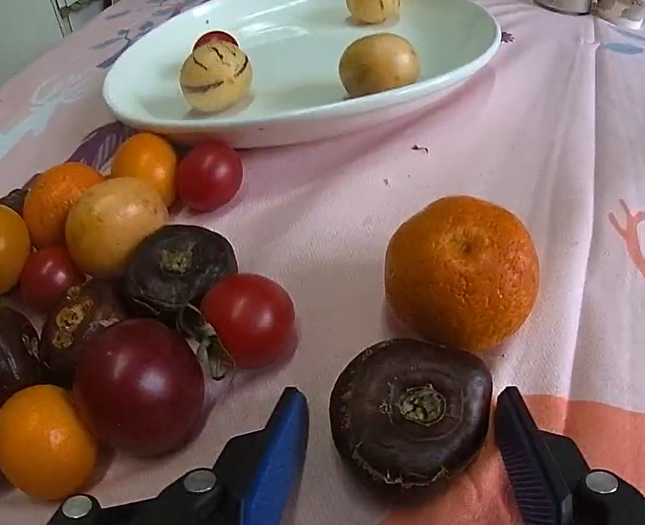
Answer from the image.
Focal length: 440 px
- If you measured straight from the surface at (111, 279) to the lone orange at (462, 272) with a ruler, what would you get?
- about 5.0 inches
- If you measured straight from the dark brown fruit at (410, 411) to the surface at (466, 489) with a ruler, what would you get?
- about 1.1 inches
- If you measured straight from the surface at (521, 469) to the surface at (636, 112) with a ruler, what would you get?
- about 9.3 inches
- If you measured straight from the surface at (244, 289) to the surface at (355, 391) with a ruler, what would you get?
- about 1.8 inches
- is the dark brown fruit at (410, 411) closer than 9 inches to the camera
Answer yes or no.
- yes
